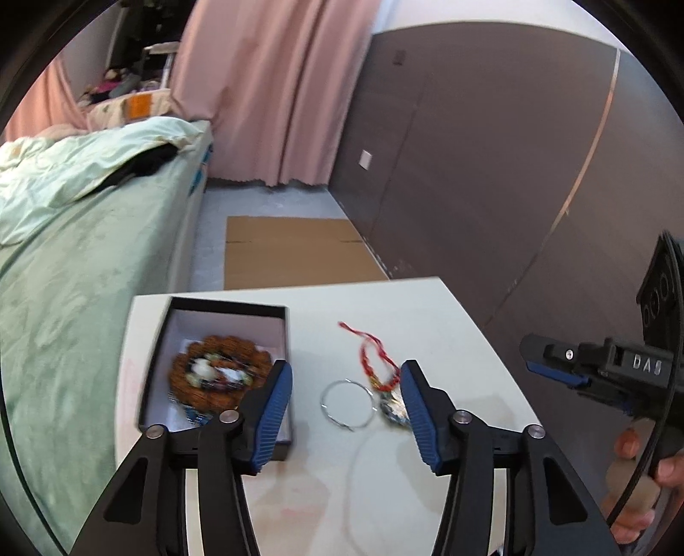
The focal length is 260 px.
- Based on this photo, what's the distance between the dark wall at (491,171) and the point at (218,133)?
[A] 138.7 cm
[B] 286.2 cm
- [A] 138.7 cm
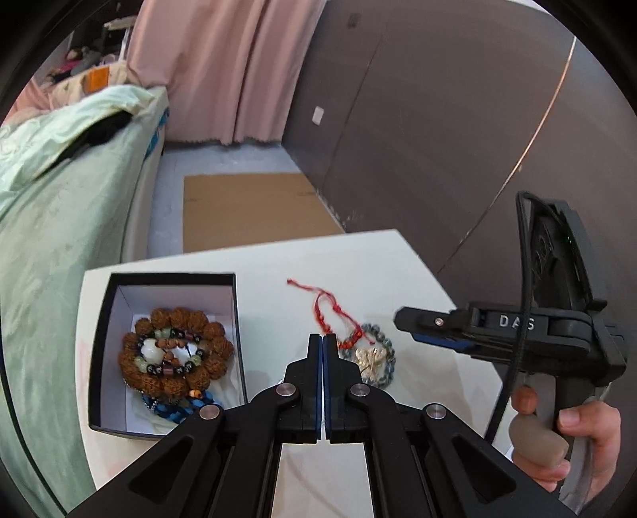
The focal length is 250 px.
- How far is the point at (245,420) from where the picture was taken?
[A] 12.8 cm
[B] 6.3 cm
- [B] 6.3 cm
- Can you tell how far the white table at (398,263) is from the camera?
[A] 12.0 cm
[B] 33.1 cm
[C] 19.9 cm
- [B] 33.1 cm
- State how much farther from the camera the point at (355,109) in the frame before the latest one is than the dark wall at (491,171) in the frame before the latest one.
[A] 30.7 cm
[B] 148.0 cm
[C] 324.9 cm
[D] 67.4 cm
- [D] 67.4 cm
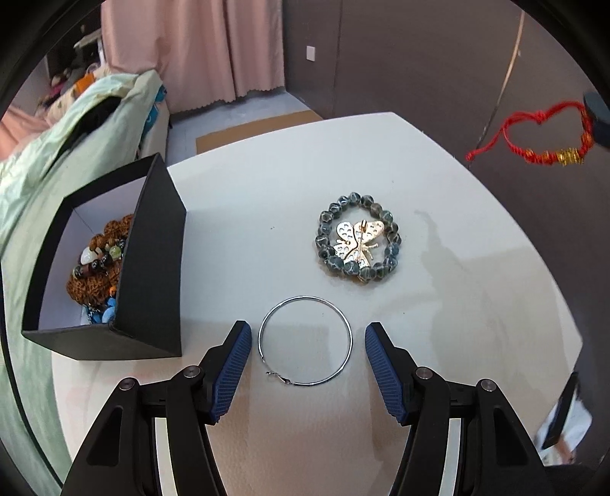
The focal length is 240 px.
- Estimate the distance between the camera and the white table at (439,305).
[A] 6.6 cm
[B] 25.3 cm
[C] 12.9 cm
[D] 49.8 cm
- [C] 12.9 cm
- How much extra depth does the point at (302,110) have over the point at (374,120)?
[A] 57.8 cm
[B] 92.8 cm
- [B] 92.8 cm
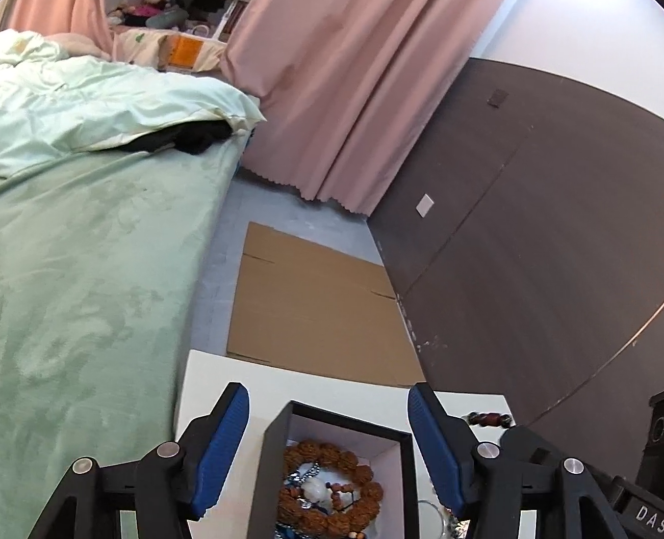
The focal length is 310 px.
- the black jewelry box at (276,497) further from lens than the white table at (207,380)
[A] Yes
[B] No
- [B] No
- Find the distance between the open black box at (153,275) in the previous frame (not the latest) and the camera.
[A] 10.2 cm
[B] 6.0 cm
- [A] 10.2 cm
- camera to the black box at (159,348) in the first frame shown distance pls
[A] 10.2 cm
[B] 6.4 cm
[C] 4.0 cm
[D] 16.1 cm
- [D] 16.1 cm
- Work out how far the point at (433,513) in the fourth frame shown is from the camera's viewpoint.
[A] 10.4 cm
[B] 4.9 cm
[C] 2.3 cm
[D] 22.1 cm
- [D] 22.1 cm
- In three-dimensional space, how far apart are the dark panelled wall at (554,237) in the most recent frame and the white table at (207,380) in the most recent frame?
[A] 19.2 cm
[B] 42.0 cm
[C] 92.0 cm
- [C] 92.0 cm
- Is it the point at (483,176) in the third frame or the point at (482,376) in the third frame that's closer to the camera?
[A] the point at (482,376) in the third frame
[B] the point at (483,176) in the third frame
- [A] the point at (482,376) in the third frame
